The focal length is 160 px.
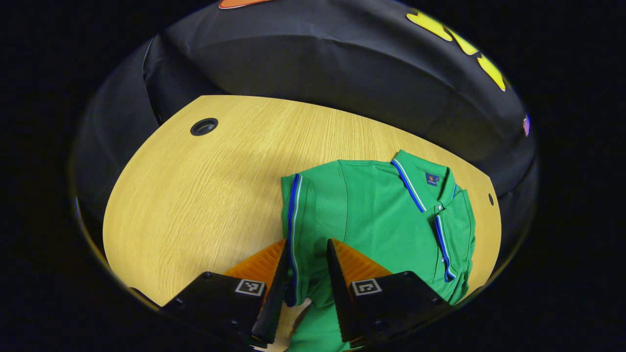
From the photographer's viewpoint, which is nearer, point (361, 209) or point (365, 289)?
point (365, 289)

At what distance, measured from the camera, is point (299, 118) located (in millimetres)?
258

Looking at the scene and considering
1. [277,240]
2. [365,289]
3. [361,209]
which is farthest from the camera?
[361,209]

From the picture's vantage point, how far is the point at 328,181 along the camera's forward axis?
190 millimetres

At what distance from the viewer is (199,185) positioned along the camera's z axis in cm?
15.4

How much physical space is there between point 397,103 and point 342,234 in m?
0.300

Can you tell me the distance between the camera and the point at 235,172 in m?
0.174

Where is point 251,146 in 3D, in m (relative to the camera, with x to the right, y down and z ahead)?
(-0.083, -0.051, 0.202)

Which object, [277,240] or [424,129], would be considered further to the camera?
[424,129]

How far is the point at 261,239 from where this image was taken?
13.7 cm

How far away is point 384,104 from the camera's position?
0.263 meters

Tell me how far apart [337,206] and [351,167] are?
7.0 centimetres

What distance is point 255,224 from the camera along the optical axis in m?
0.144

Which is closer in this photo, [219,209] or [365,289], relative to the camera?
[365,289]

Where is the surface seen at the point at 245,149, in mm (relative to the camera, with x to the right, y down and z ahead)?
(-90, -46, 197)

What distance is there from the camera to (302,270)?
120mm

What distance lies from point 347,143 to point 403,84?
0.618 feet

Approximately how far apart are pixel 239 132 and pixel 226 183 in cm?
10.2

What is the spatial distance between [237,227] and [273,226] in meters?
0.038

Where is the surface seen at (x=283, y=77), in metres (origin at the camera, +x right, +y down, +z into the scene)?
(-0.055, -0.230, 0.244)

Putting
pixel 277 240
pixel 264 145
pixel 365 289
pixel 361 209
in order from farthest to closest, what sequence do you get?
pixel 264 145 > pixel 361 209 > pixel 277 240 > pixel 365 289

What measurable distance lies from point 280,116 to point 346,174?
16.5cm

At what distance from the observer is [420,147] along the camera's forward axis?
0.280 m
